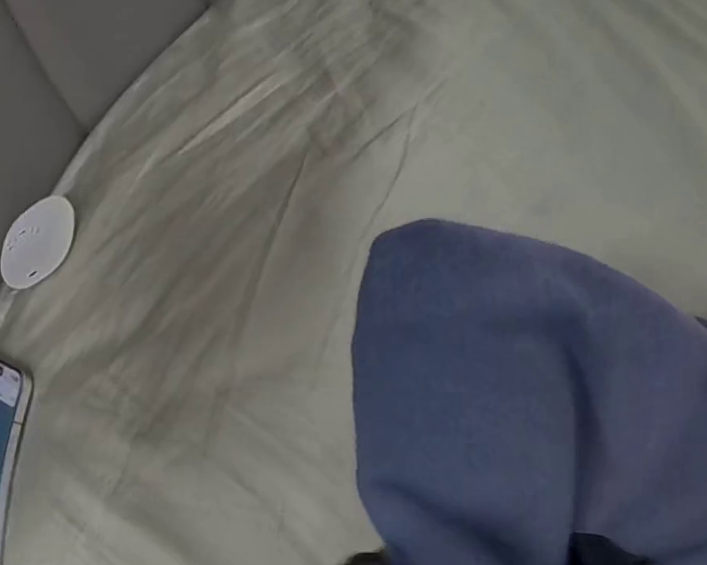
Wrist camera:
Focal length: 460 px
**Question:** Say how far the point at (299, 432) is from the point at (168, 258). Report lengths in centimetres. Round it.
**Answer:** 12cm

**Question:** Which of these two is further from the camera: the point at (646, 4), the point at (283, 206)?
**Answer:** The point at (646, 4)

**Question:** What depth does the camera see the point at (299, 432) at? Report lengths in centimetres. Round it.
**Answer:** 19cm

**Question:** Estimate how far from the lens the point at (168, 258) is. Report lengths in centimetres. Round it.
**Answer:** 24cm

